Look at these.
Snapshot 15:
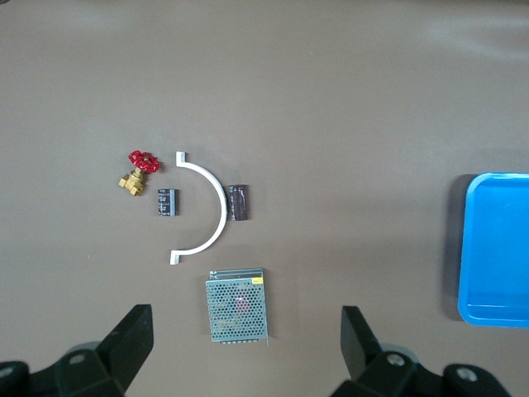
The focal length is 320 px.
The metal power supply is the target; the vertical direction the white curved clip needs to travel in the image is down.
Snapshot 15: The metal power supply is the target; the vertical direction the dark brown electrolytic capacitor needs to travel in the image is down.
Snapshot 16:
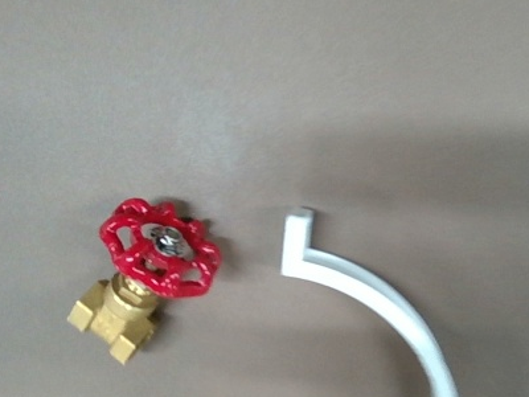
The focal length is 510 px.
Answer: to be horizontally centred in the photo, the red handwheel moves right.
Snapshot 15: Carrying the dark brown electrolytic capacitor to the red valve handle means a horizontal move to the left in the frame.
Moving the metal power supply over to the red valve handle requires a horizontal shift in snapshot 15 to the left.
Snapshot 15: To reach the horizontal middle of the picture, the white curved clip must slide right.
